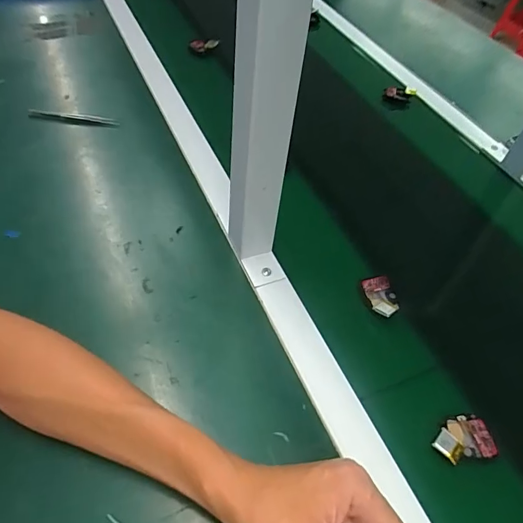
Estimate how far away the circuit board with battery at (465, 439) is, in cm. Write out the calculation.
Endpoints: (431, 444), (496, 444)
Physical size ~ 5.6 cm
Size in the image = 496 - 431 = 65 px
Focal length ~ 420 px
Distance = focal length * physical size / size in the image = 420 * 5.6 / 65 = 36.2 cm
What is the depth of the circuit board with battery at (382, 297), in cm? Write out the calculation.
Endpoints: (370, 277), (389, 317)
Physical size ~ 4.8 cm
Size in the image = sqrt((389 - 370)**2 + (317 - 277)**2) = 44 px
Distance = focal length * physical size / size in the image = 420 * 4.8 / 44 = 45.8 cm
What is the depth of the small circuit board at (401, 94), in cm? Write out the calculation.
Endpoints: (382, 93), (415, 95)
Physical size ~ 5.8 cm
Size in the image = sqrt((415 - 382)**2 + (95 - 93)**2) = 33 px
Distance = focal length * physical size / size in the image = 420 * 5.8 / 33 = 73.8 cm
